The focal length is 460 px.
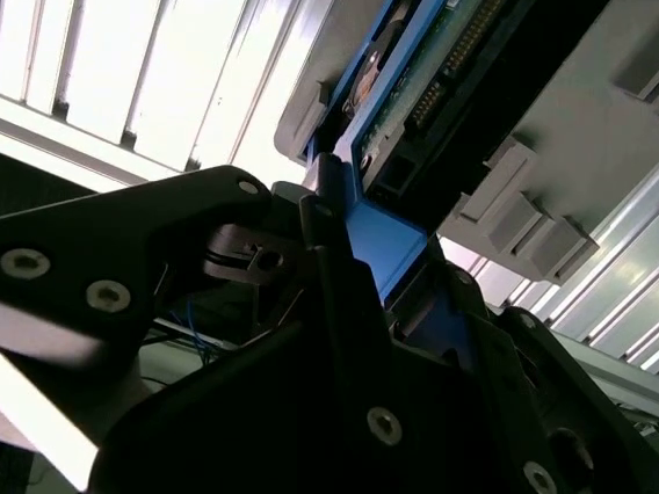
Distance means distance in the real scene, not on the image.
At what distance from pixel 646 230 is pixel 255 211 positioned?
299 mm

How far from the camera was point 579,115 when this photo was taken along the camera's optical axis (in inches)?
9.98

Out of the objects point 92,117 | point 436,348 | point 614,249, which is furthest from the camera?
point 614,249

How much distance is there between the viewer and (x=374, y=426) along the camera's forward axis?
0.208 feet

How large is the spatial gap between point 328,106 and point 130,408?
200 millimetres

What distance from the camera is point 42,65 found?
0.248m

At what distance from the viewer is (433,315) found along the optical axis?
0.115 meters

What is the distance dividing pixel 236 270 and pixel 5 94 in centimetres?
24.0

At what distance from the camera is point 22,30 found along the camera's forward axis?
0.239 metres

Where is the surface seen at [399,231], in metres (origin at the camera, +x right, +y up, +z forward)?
(0.019, 0.004, 0.121)

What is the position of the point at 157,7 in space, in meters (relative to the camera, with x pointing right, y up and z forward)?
(-0.089, 0.124, 0.232)

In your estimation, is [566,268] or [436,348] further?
[566,268]

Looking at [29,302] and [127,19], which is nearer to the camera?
[29,302]

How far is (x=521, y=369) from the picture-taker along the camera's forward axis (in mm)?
88

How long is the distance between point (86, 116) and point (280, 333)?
0.242m

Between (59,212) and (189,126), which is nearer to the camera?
(59,212)

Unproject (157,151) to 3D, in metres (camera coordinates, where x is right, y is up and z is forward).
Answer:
(-0.104, 0.058, 0.275)

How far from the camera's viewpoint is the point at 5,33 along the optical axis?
24.0cm

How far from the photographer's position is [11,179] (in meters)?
1.192

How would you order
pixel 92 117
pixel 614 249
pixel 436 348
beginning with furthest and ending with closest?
pixel 614 249 > pixel 92 117 > pixel 436 348

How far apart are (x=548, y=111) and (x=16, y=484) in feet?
7.131

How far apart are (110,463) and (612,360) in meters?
0.404

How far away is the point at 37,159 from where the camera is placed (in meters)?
0.276
